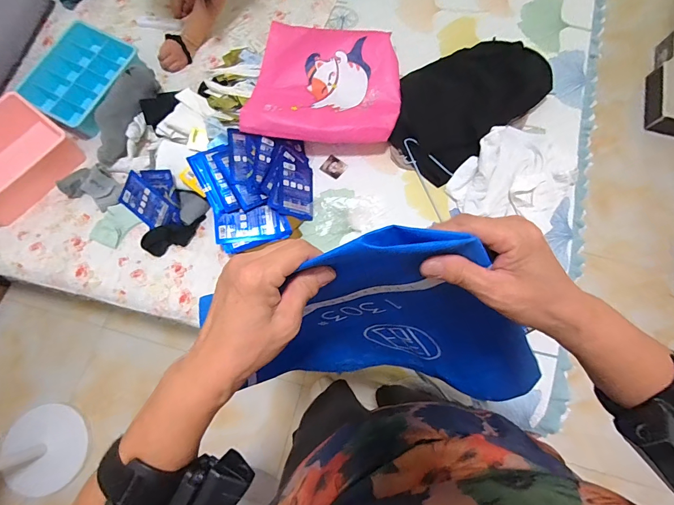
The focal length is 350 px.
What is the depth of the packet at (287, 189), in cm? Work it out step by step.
Endpoints: (289, 151), (289, 216)
True size ≈ 18.3 cm
Size in pixels = 216 − 151 = 65 px
Depth = focal length × true size / size in pixels = 350 × 18.3 / 65 = 98.5 cm
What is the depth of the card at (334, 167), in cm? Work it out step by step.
Endpoints: (325, 160), (342, 173)
True size ≈ 6.5 cm
Size in pixels = √((342 − 325)² + (173 − 160)²) = 21 px
Depth = focal length × true size / size in pixels = 350 × 6.5 / 21 = 108.3 cm
